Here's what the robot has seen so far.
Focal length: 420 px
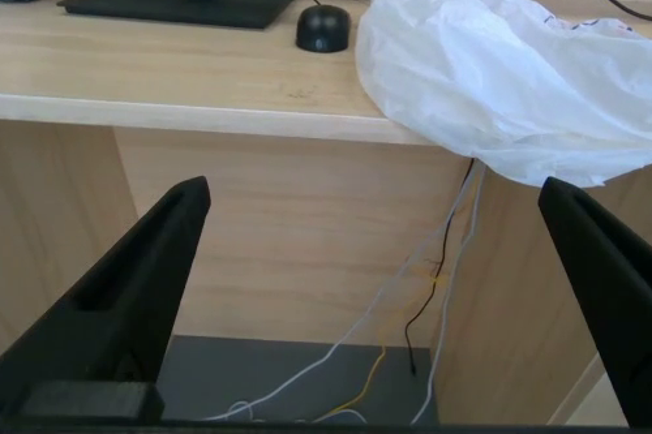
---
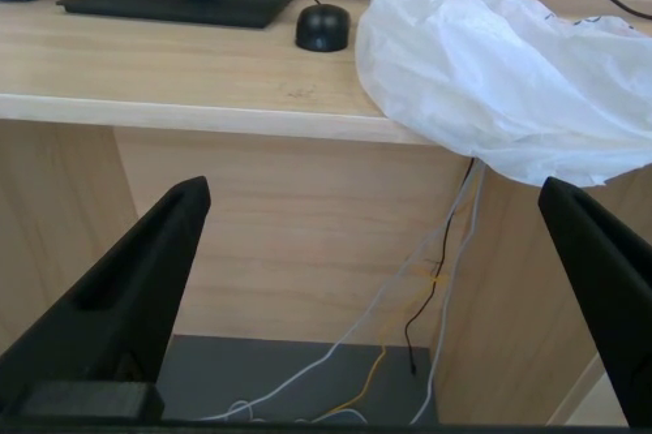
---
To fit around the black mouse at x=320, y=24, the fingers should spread 5.0 cm.
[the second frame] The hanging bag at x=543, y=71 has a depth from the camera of 22.1 cm.
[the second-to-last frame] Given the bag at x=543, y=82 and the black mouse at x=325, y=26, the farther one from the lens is the black mouse.
